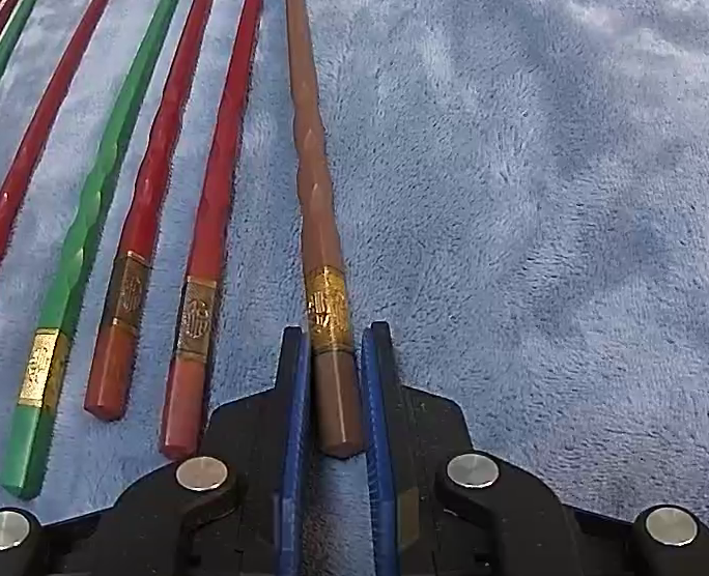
From the viewpoint of this photo, point (x=618, y=489) is 4.1 inches away.
The distance from the camera to point (x=78, y=156) comes out to 6.9 inches.
The distance between the lens and point (x=412, y=337) is 5.1 inches.
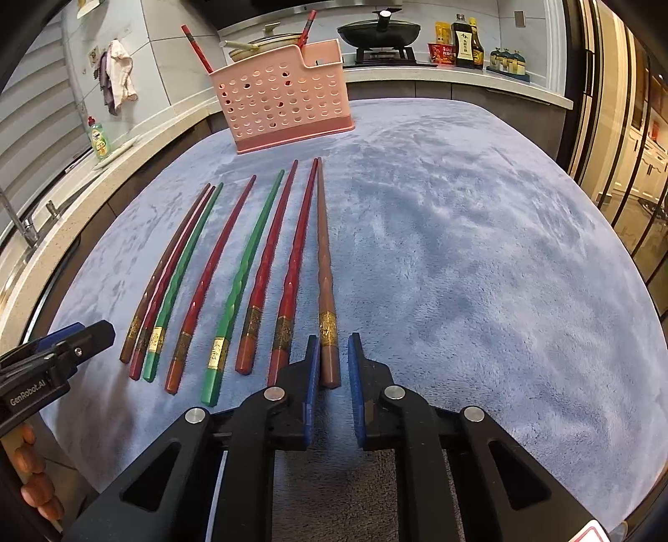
From the viewpoint of this photo, point (x=161, y=206) is 11.5 inches away.
The distance from the camera to point (x=354, y=286) comes out to 5.8 inches.
The distance between the lens and point (x=288, y=482) is 3.4 inches.
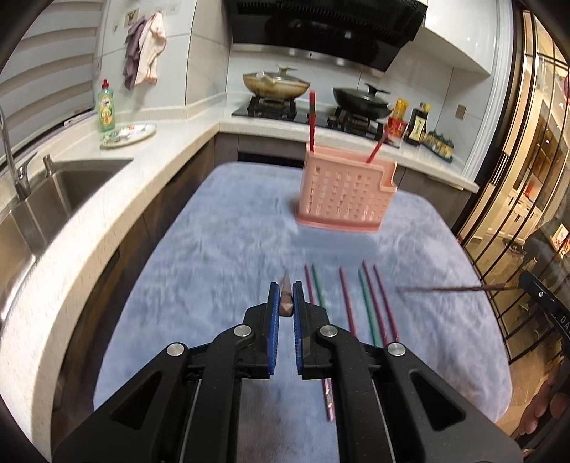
From the viewpoint of this photo, point (x=323, y=243) is 15.6 inches away.
The distance from the camera to point (x=211, y=130) comes out to 25.6 inches.
The distance between the lens and point (x=435, y=159) is 37.7 inches.
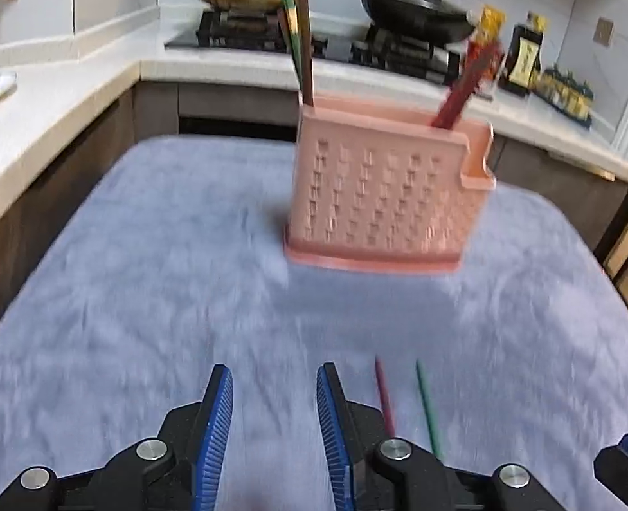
From the viewpoint of this photo, point (x=330, y=506) is 8.1 inches away.
The distance from the camera to point (x=154, y=132) comes out to 29.6 inches.
The distance between the lens and point (x=413, y=83) is 30.4 inches.
